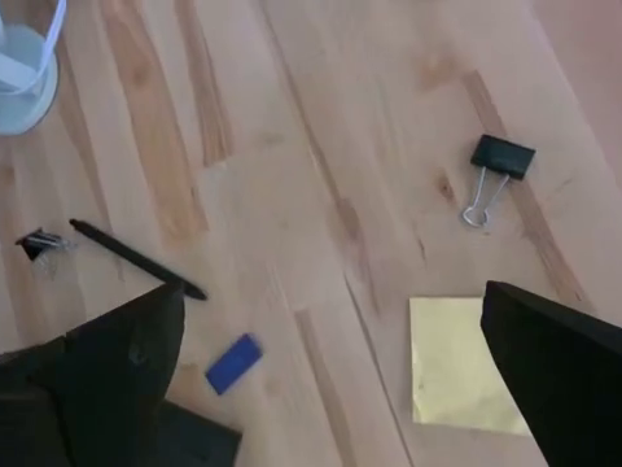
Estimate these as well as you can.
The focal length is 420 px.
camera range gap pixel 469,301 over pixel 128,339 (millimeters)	194
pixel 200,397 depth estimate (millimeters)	317
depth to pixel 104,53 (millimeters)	367
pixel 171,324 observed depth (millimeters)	95
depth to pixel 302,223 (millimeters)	305
